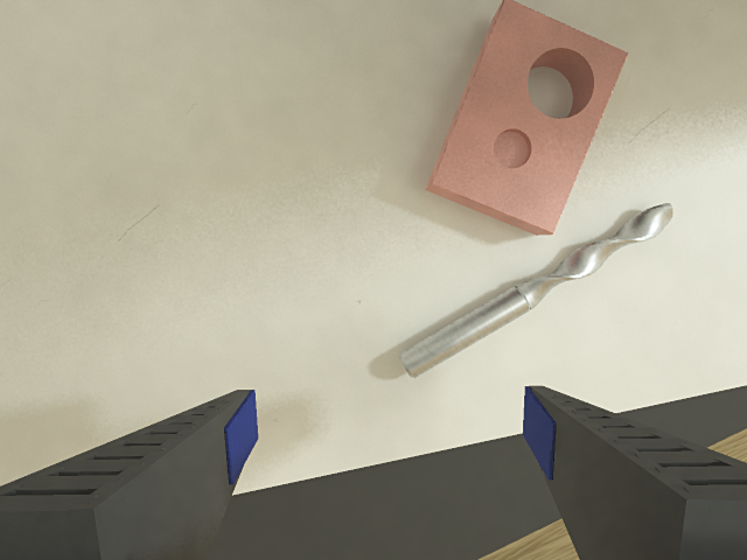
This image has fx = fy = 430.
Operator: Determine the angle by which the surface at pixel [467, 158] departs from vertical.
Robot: 90°
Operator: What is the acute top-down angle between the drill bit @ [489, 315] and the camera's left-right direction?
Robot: 31°
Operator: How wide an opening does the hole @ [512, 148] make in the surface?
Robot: 1.3 cm
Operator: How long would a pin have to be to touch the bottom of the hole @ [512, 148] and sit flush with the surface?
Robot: 0.4 cm
